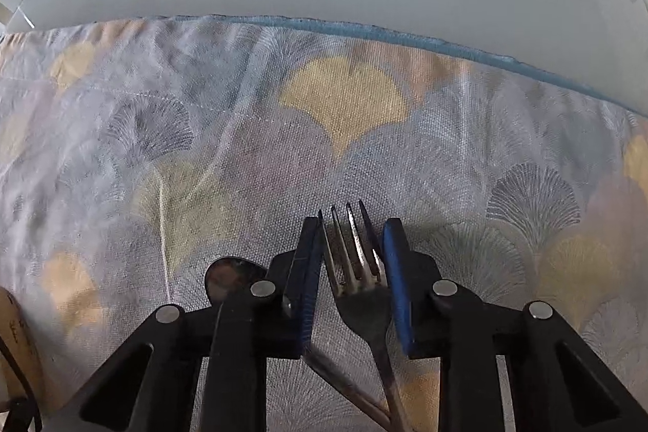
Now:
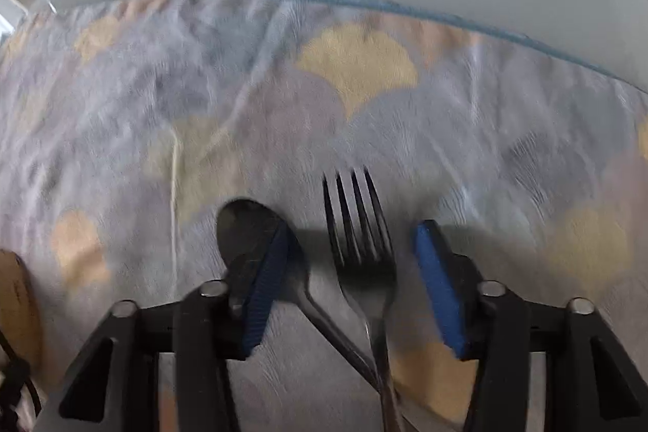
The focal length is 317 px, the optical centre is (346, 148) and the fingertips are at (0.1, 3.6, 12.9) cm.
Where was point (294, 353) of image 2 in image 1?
[296, 390]
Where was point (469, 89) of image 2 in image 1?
[459, 123]
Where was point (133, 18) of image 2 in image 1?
[108, 45]
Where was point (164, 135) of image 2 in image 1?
[148, 176]
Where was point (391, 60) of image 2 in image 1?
[379, 94]
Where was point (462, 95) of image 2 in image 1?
[452, 129]
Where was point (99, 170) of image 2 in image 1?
[85, 210]
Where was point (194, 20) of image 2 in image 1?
[171, 49]
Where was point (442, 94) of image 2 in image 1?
[431, 130]
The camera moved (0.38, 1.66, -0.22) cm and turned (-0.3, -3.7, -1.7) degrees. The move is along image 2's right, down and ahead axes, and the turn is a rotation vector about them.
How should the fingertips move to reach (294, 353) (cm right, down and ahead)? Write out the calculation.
Same point in image 1: (296, 390)
Lens distortion: too large to triangulate
Estimated depth ≈ 10.7 cm
Right of the camera ≈ -2.1 cm
Down from the camera ≈ 8.3 cm
Offset = (right, down, depth) − fingertips = (-2.1, 8.3, 10.7) − (0.1, 3.6, 12.9) = (-2.2, 4.7, -2.2) cm
Would the fingertips close on that exact spot? no
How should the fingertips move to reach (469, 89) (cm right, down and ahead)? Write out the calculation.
Same point in image 1: (459, 123)
Lens distortion: too large to triangulate
Estimated depth ≈ 13.7 cm
Right of the camera ≈ 5.7 cm
Down from the camera ≈ -2.7 cm
Offset = (right, down, depth) − fingertips = (5.7, -2.7, 13.7) − (0.1, 3.6, 12.9) = (5.6, -6.3, 0.8) cm
Would the fingertips close on that exact spot? no
